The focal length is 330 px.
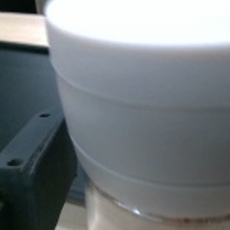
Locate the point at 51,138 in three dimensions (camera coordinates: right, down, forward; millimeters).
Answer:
(-15, 6, 83)

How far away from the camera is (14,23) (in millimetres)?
661

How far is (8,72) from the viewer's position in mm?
455

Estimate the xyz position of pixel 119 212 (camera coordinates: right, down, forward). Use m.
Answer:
(0.001, 0.021, 0.073)

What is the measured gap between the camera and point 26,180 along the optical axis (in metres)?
0.072

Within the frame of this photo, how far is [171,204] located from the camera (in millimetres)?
65

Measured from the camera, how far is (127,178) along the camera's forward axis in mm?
67

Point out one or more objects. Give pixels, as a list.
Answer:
- jar [189,101]

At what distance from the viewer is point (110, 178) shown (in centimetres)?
7.0

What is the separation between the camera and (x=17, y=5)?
1.512 m

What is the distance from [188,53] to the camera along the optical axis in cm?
5.1
